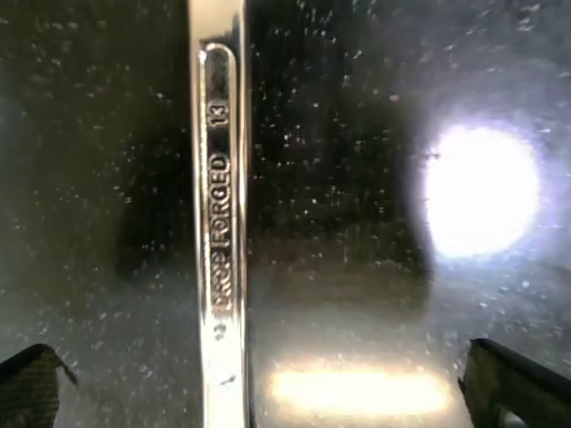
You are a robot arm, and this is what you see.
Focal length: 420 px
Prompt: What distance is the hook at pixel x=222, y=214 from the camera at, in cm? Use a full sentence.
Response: I don't see a hook.

Prompt: Locate a wrench and estimate the distance from the camera (cm).
Response: x=221, y=201, 10.7 cm

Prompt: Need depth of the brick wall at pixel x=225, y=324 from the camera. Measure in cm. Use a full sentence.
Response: No brick wall in view, so I can't say.

